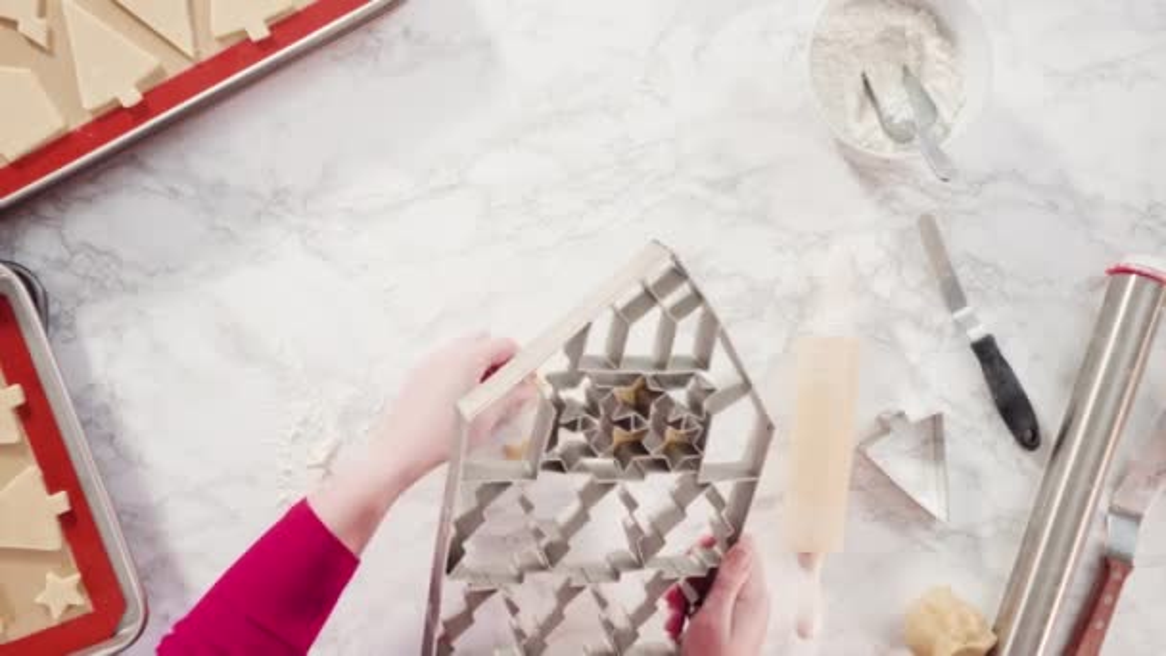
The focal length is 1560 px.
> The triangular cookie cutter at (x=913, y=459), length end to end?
~0.3 feet
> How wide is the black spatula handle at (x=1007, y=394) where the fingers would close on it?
~0.1 feet
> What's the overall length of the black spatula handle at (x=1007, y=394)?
~0.3 feet
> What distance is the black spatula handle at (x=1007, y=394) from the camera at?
~4.3 feet
